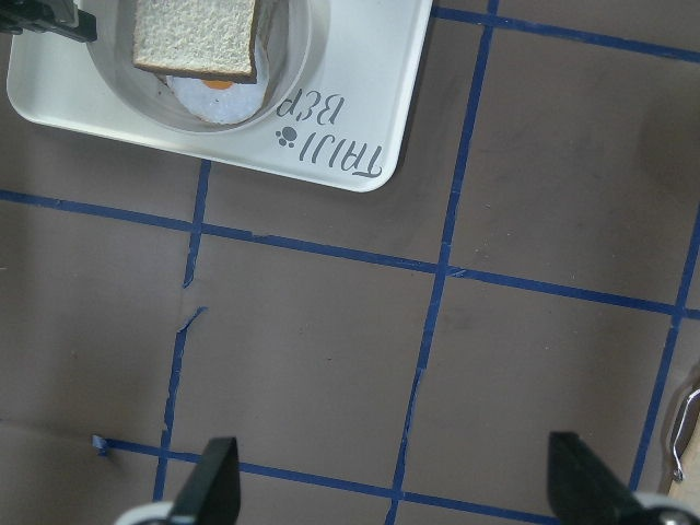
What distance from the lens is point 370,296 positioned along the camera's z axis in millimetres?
502

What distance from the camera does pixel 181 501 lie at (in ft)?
0.364

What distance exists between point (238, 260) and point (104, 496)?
0.291 metres

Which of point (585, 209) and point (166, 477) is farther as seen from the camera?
point (166, 477)

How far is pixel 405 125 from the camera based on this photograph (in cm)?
48.5

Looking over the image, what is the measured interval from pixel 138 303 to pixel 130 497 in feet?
0.682

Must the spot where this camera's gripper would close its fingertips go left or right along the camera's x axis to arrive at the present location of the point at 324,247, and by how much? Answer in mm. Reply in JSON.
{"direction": "left", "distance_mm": 42}

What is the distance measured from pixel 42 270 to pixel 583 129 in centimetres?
55.0

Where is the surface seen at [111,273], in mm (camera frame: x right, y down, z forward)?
(-244, 15, 502)

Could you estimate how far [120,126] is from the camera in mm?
490

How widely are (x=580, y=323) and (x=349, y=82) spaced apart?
0.326 m

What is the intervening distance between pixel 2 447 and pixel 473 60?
2.034ft

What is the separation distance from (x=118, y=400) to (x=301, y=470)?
0.656ft

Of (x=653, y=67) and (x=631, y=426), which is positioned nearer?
(x=653, y=67)

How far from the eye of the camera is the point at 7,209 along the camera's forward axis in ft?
1.646

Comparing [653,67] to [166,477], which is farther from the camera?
[166,477]

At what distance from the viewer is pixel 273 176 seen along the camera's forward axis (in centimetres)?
49.1

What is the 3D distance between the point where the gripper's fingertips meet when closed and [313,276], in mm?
346

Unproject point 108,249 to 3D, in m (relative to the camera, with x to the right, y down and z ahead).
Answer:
(-0.245, -0.009, 0.501)

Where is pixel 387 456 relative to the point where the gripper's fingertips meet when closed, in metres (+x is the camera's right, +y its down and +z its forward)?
(0.021, 0.143, 0.360)

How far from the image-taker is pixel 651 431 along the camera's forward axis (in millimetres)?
512

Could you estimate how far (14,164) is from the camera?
497mm

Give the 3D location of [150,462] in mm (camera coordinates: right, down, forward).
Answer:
(-213, 210, 521)

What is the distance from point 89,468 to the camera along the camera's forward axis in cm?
52.6

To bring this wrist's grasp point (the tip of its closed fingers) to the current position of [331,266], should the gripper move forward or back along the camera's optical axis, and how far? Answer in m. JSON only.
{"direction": "forward", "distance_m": 0.339}
